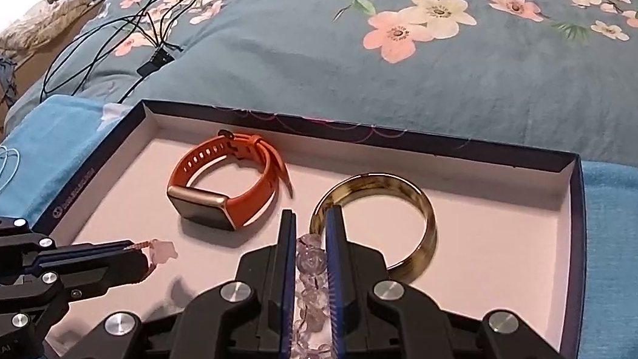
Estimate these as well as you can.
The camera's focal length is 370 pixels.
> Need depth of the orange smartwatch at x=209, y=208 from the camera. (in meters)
The distance between the lens and the orange smartwatch at x=209, y=208 is 0.189 m.
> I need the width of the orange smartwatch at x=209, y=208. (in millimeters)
The breadth of the orange smartwatch at x=209, y=208 is about 67 mm.
